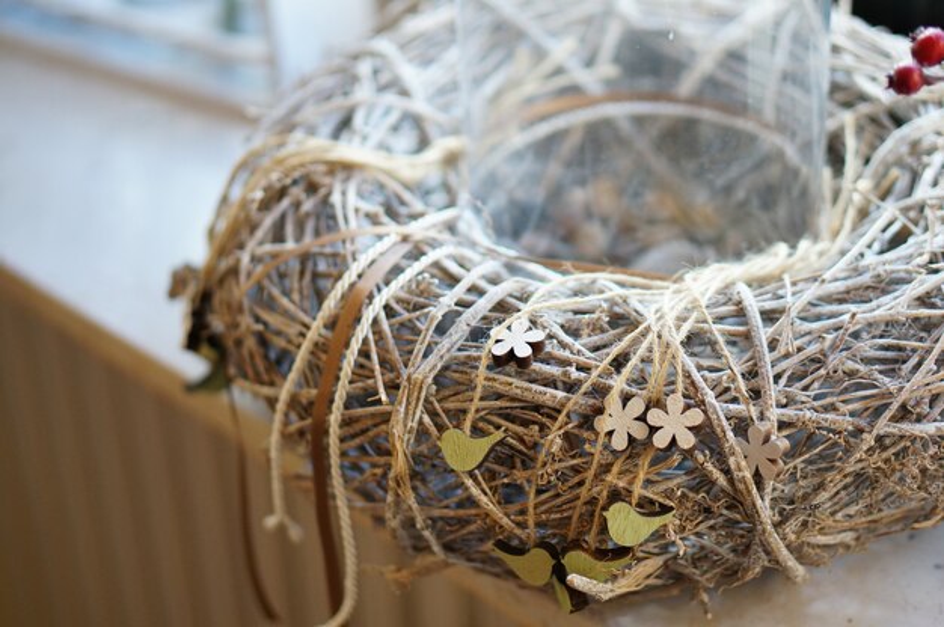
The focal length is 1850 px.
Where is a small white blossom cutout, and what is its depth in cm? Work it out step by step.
Position in the image: (517, 344)
Opposite edges: (492, 354), (543, 333)
Size in pixels = √((543 - 492)² + (354 - 333)²) = 55 px
Actual size ≈ 2.0 cm
Depth = focal length · actual size / size in pixels = 1850 · 2.0 / 55 = 67.3 cm
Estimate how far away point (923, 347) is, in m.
0.679
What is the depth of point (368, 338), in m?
0.706
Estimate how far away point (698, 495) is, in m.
0.664
